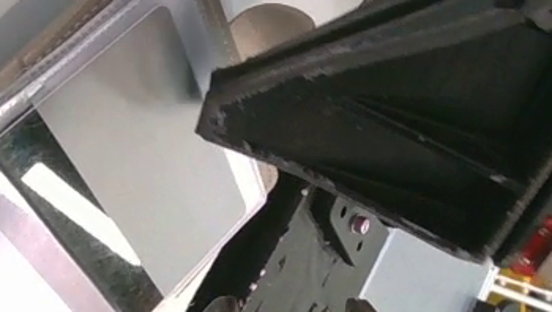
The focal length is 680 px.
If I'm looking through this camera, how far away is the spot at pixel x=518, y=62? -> Roughly 15.5 centimetres.
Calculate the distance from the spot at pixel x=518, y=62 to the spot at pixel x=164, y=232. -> Roughly 11.5 centimetres.
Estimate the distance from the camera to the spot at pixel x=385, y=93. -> Roughly 16.5 centimetres.
